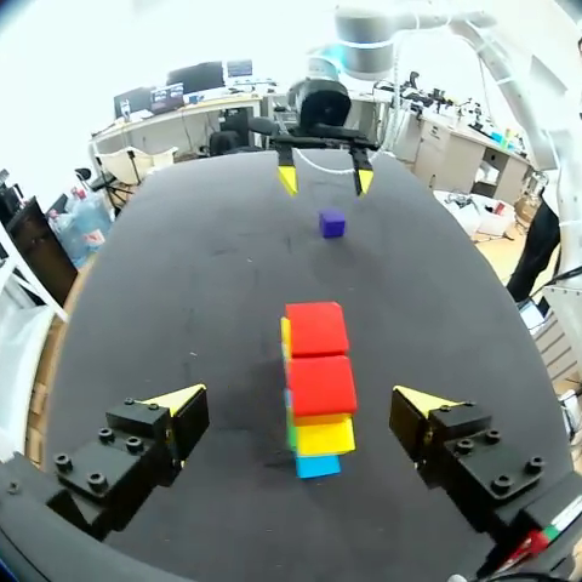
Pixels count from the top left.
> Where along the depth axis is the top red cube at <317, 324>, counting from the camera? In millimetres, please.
137 millimetres or so.
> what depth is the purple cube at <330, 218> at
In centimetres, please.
The camera is 34.9 centimetres from the purple cube at <330, 218>.
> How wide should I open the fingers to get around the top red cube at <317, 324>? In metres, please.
Somewhere near 0.029 metres.
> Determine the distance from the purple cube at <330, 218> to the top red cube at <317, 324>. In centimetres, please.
Roughly 24.9 centimetres in a straight line.
